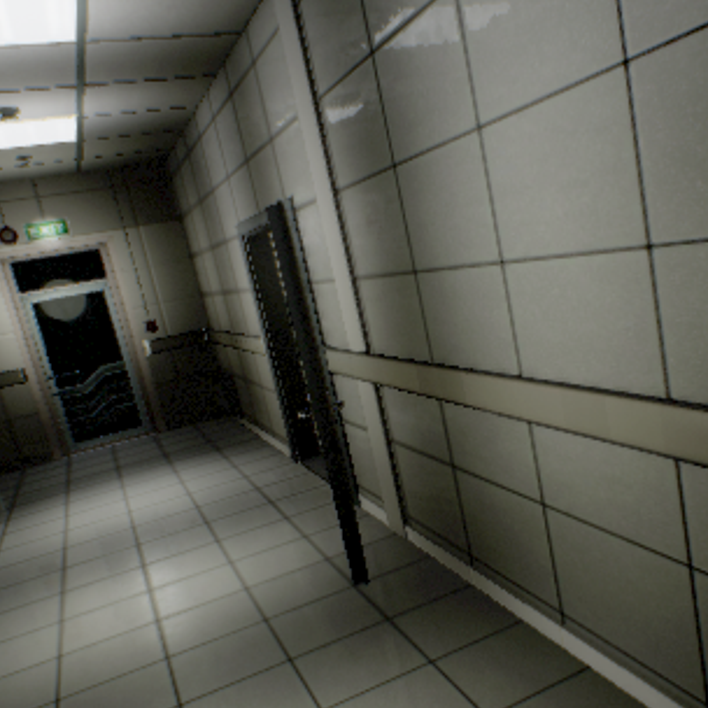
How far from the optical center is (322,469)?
6.48 metres

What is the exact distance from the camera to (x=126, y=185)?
9.85m

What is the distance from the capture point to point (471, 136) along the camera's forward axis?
279 cm

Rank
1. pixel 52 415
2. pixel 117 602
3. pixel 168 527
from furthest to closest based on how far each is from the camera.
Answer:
pixel 52 415, pixel 168 527, pixel 117 602

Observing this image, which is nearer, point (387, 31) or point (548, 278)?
point (548, 278)

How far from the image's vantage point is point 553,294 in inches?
98.8

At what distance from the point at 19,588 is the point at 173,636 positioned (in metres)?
1.87

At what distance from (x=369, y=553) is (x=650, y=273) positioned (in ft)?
9.63

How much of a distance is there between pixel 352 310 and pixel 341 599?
164 centimetres

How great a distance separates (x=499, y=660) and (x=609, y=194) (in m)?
1.97

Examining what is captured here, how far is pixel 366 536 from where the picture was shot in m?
4.75

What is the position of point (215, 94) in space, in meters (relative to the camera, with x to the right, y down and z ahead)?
(-1.07, -2.09, 6.46)

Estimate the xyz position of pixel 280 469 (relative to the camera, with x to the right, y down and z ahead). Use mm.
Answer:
(-622, 1078, 6900)

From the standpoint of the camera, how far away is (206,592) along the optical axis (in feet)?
14.7

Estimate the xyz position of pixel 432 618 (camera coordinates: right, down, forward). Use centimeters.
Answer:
(39, 128, 349)

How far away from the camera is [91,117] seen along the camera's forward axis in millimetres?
6905

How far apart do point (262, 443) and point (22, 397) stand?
333 centimetres

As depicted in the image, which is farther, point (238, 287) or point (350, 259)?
point (238, 287)

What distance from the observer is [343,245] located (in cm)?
433

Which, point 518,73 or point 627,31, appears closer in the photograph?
point 627,31

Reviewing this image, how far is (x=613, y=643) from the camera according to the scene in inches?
104

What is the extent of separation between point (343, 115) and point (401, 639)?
261 cm

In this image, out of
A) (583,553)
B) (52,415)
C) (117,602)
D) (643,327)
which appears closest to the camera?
(643,327)
